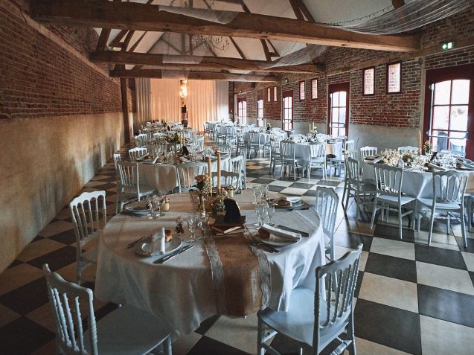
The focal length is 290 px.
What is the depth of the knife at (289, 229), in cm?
183.6
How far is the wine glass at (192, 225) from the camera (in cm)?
178.9
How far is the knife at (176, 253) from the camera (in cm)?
155.7
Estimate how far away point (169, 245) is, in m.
1.63
